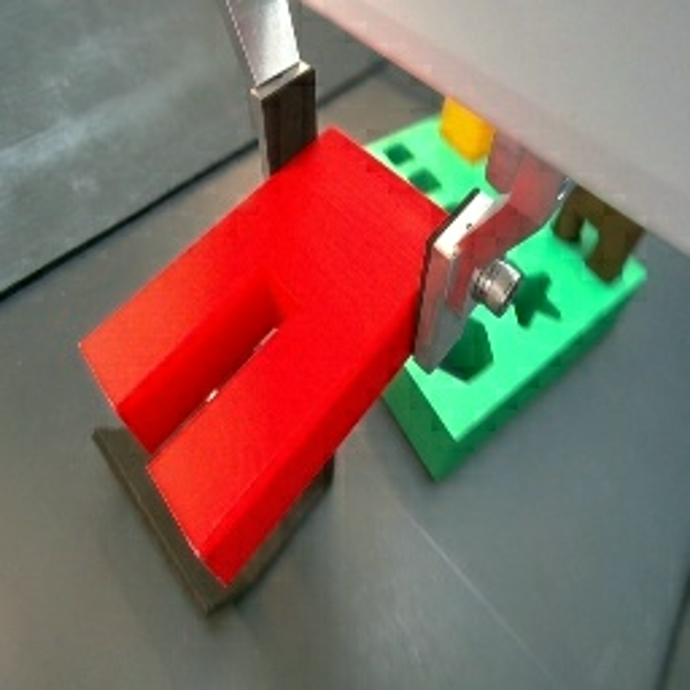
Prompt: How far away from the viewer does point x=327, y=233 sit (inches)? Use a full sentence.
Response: The camera sees point x=327, y=233 at a depth of 5.6 in.

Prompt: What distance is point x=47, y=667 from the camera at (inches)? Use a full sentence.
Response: The estimated depth of point x=47, y=667 from the camera is 9.5 in.

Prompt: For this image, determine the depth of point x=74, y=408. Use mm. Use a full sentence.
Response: From the viewpoint of this photo, point x=74, y=408 is 318 mm away.

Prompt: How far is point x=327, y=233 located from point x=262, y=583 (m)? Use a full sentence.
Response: Between point x=327, y=233 and point x=262, y=583, the distance is 0.196 m.

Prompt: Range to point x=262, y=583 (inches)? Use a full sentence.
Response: The distance from the camera to point x=262, y=583 is 10.6 in.

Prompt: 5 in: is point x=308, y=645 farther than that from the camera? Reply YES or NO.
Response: YES

